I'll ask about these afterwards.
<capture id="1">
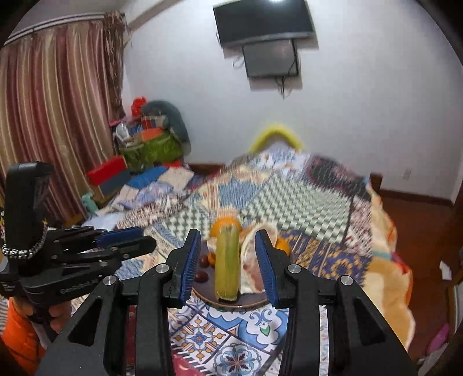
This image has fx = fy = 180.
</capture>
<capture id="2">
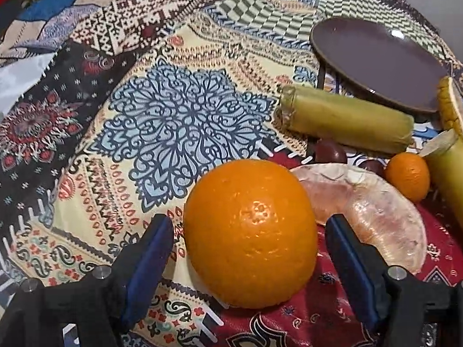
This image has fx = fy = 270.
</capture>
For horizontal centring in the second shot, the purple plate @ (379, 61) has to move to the left.
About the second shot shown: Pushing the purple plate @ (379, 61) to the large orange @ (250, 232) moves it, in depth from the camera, closer
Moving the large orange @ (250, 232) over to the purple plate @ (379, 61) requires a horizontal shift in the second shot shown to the right.
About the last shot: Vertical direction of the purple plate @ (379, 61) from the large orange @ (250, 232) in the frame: up
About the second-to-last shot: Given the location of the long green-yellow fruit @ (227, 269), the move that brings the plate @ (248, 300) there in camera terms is 3.2 cm to the left, 5.2 cm up and 0.9 cm forward.
